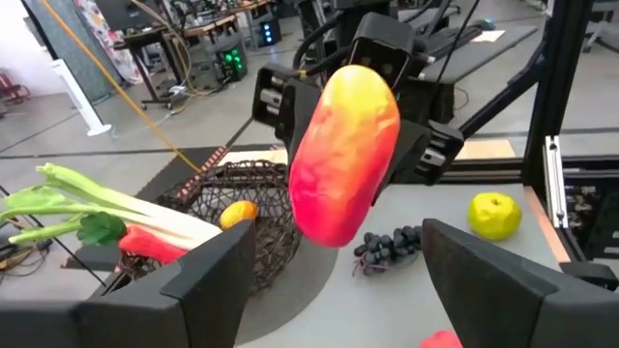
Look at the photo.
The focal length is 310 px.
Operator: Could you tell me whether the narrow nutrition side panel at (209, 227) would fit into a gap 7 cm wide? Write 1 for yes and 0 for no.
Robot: I can't find the narrow nutrition side panel in this picture.
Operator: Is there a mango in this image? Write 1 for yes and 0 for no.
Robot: 1
